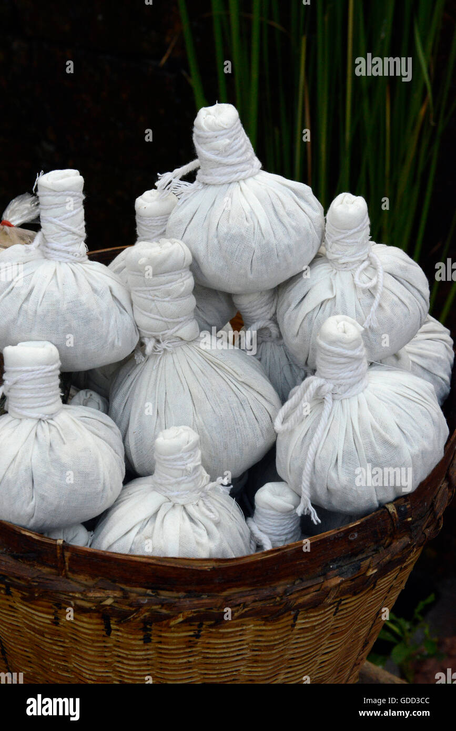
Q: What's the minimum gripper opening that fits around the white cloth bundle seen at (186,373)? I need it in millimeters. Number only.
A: 106
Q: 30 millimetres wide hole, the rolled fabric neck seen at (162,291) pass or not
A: No
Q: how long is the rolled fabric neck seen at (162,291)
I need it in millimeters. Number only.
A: 74
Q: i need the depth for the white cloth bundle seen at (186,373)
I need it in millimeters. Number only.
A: 877
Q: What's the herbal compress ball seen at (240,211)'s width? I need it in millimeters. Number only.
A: 134
